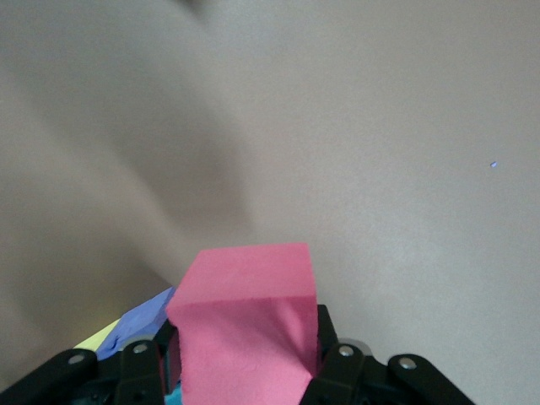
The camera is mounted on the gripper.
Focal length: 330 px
<question>Which is nearer to us in this shot, pixel (301, 269) or pixel (341, 353)? Answer in a sentence.</question>
<answer>It looks like pixel (341, 353) is nearer.</answer>
<question>Tell me which of pixel (402, 197) and pixel (56, 381) sits nearer to the lens. Answer in a sentence.</question>
<answer>The nearer one is pixel (56, 381).</answer>
<question>How far is it from pixel (402, 197) over to pixel (274, 79)? Report lengths in centimeters. Answer in a sentence.</question>
<answer>They're about 15.4 cm apart.</answer>
<question>Pixel (341, 353) is how far from pixel (56, 381)? Report lengths in centimeters. Answer in a sentence.</question>
<answer>My estimate is 8.9 cm.</answer>
